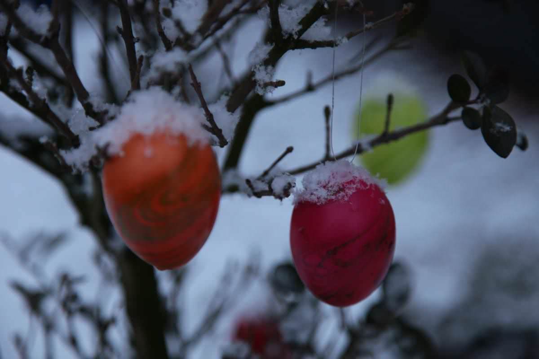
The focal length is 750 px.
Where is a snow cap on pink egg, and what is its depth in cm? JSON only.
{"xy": [333, 182], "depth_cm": 26.2}
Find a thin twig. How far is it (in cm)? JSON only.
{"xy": [387, 137], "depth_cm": 31.4}
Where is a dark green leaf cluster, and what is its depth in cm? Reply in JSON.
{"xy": [487, 105], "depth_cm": 27.5}
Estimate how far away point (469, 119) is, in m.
0.276
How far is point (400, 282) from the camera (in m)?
0.380
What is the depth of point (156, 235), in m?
0.233
